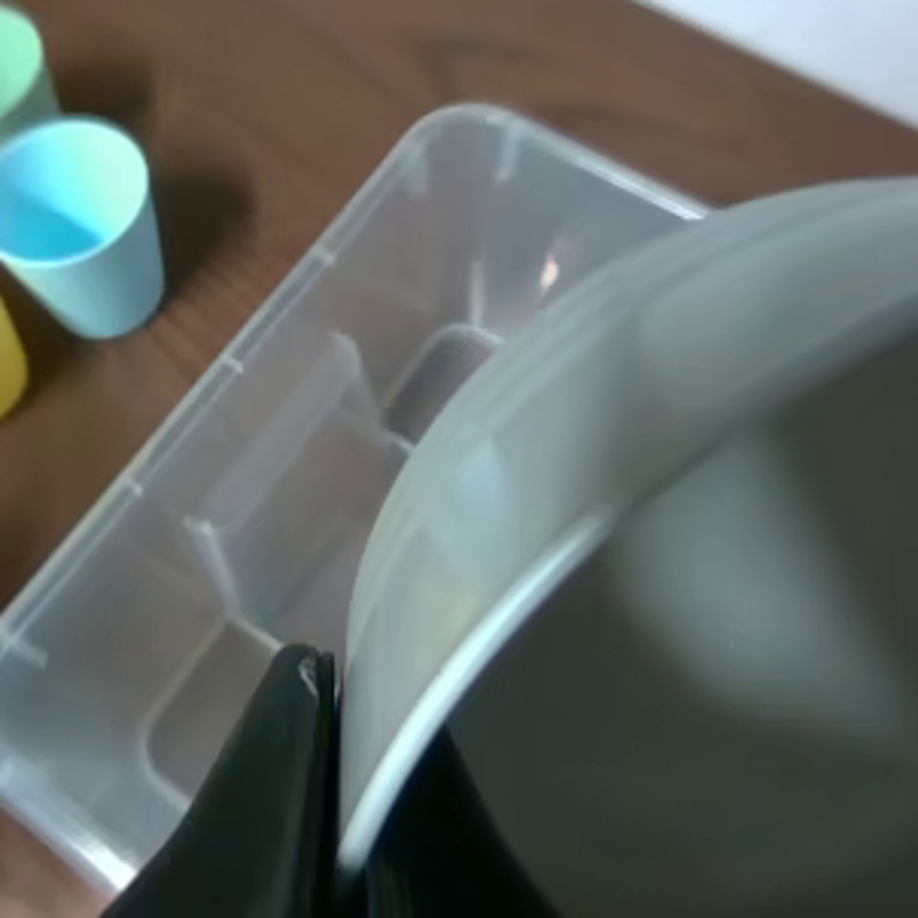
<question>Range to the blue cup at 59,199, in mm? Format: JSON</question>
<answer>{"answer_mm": 453}</answer>
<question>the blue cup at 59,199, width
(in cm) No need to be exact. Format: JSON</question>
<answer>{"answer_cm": 9}</answer>
